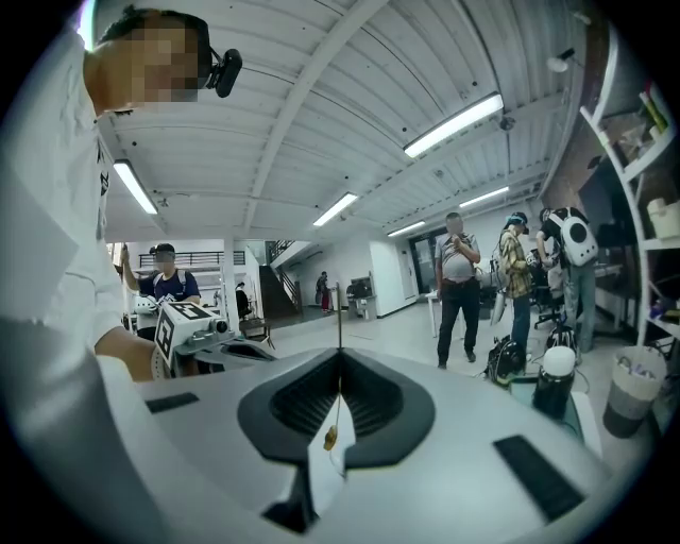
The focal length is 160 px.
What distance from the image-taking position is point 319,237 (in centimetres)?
404.6

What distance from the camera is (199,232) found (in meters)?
2.49

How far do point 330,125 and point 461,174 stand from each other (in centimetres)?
234.8

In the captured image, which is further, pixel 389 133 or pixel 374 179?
pixel 374 179

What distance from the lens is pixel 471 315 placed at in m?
1.26

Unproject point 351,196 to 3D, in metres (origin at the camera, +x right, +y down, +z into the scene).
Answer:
(0.121, -0.994, 2.057)

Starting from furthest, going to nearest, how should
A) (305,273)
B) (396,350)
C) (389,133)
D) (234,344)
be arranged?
(305,273), (396,350), (389,133), (234,344)

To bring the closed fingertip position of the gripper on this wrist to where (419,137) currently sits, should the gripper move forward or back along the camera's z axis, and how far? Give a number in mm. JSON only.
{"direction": "forward", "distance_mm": 1038}

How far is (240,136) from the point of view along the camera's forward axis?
1126mm

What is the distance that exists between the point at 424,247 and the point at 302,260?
411.5 cm

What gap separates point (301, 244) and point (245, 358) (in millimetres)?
4416

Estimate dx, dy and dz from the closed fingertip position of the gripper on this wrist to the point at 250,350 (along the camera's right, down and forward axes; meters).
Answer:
(-0.108, 0.049, 0.065)

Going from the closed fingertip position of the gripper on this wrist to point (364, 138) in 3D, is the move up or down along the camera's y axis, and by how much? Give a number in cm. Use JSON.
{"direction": "up", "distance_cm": 153.6}

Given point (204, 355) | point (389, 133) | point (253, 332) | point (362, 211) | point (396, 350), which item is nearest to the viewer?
point (204, 355)

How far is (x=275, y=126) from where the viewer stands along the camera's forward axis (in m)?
1.09

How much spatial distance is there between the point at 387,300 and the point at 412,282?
4.233 ft

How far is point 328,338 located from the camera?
9.781 ft

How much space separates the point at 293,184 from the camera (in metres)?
2.10

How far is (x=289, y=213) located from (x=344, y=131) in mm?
1821

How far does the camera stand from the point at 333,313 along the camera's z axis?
432.5cm

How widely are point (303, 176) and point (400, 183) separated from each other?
1412mm

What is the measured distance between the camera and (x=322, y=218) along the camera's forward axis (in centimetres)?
256.8

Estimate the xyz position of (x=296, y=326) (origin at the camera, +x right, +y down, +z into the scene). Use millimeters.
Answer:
(-1074, 1371, 3593)

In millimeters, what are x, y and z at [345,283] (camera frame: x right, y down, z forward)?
(104, 407, 4576)

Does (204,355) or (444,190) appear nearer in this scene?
(204,355)

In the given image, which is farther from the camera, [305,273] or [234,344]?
[305,273]

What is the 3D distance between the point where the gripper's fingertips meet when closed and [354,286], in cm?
421.6
